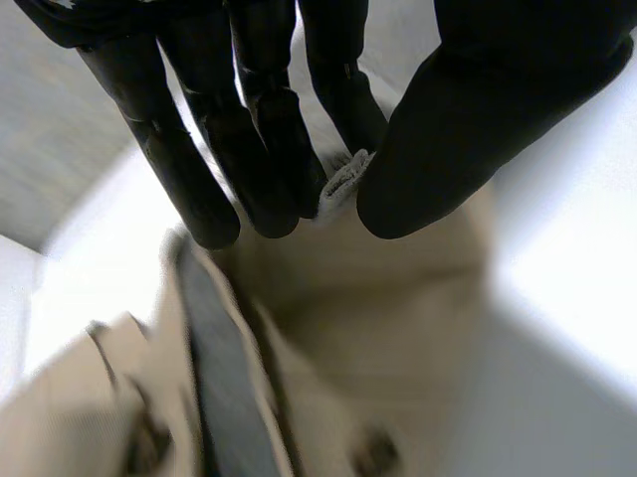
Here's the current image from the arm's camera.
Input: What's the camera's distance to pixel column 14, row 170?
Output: It's 610 mm away.
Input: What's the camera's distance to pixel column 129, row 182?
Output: It's 579 mm away.
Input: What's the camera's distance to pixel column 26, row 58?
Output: It's 563 mm away.
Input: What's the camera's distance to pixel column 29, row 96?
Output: It's 582 mm away.
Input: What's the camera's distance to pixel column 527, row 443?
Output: It's 217 mm away.
